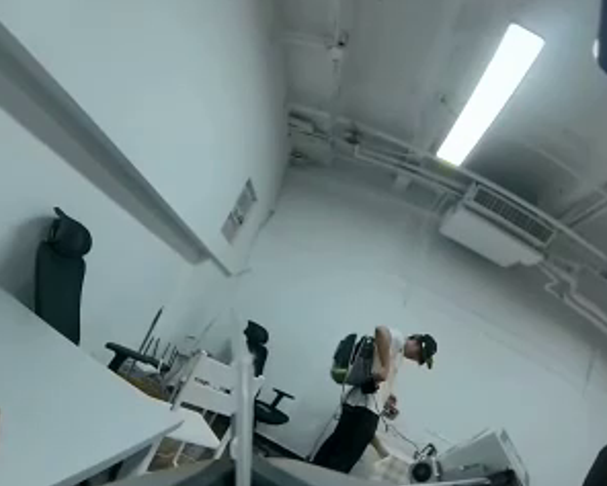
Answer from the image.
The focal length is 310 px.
[INFO] closer to viewer the spot at pixel (333, 195) vs the spot at pixel (216, 372): spot at pixel (216, 372)
[INFO] the spot at pixel (179, 431) farther than the spot at pixel (113, 409) by (m): 0.65
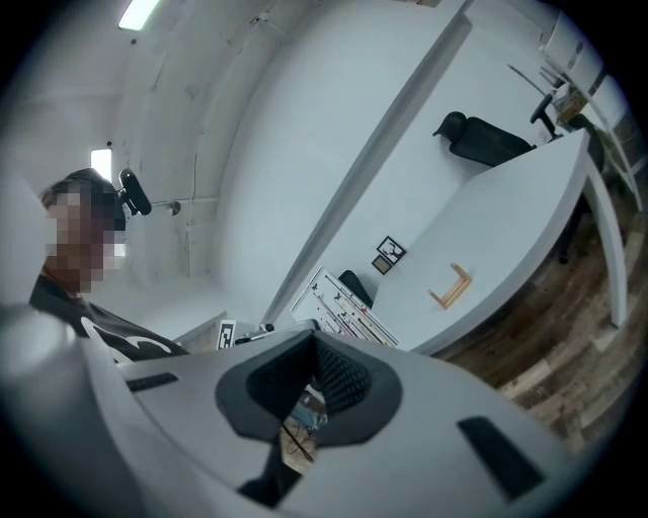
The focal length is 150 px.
[INFO] closer to viewer the spot at pixel (260, 334) vs the spot at pixel (193, 297): spot at pixel (260, 334)
[INFO] the spot at pixel (214, 181) farther than the spot at pixel (417, 296) by (m): 1.24
